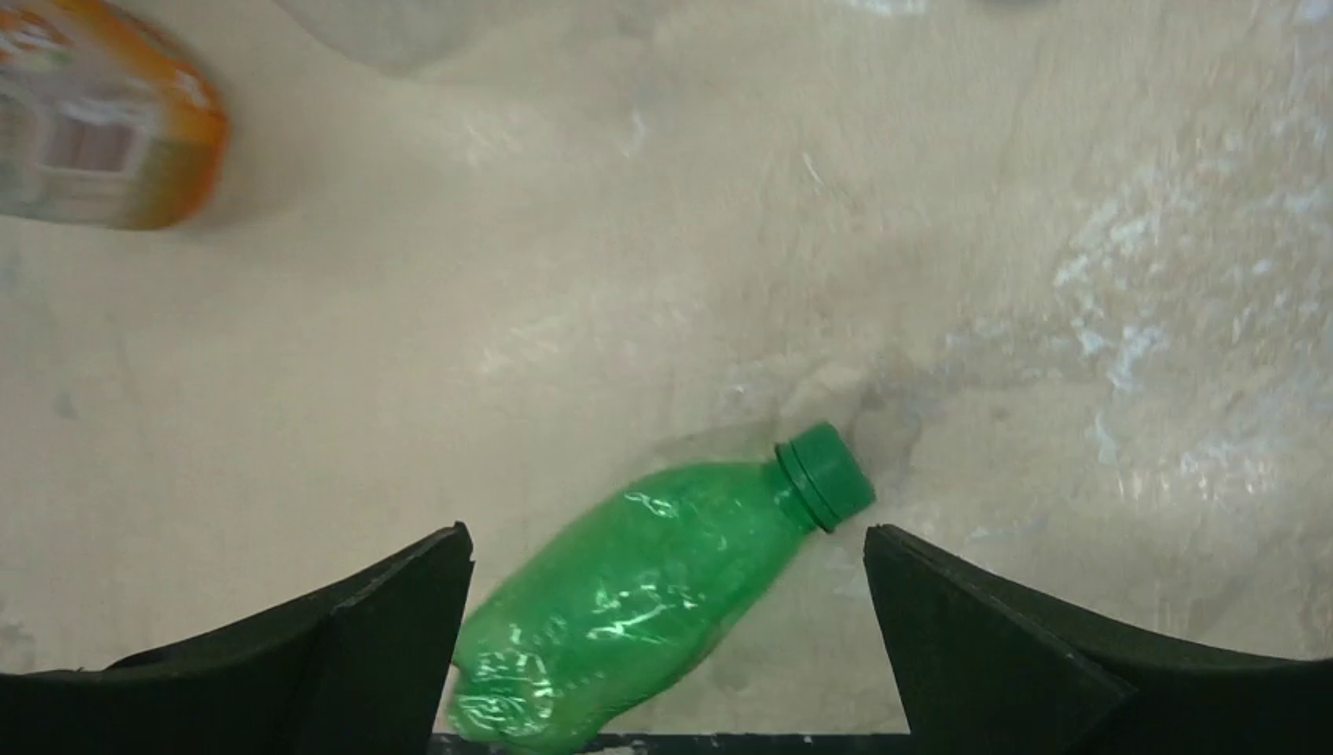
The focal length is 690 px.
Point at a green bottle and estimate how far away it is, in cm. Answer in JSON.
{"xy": [613, 612], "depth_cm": 20.9}
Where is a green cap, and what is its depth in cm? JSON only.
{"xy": [826, 475], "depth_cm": 19.9}
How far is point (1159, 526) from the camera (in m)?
0.20
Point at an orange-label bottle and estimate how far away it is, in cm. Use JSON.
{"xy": [113, 121], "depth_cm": 22.7}
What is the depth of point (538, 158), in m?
0.24
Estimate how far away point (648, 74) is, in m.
0.23
